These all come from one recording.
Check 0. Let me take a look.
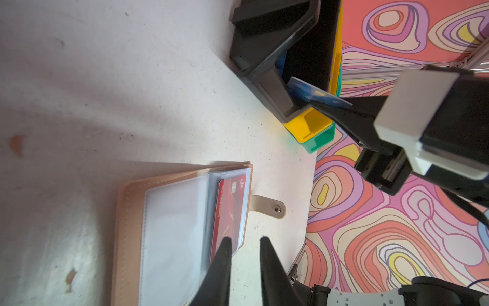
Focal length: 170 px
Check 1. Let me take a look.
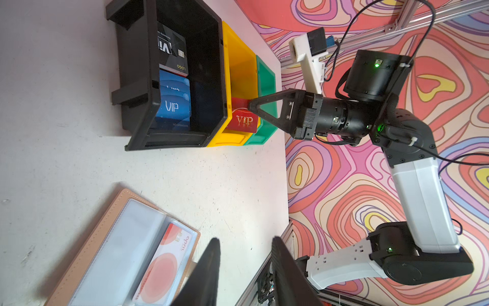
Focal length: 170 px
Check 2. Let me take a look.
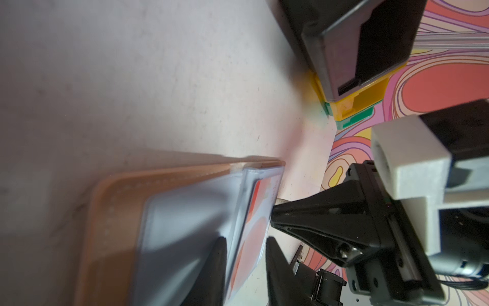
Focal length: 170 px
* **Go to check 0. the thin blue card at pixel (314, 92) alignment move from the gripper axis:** 7.4 cm to the right / 5.8 cm up.
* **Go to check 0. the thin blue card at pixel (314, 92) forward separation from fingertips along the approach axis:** 12.0 cm.
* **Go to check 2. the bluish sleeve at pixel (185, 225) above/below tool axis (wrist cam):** 2.8 cm up.
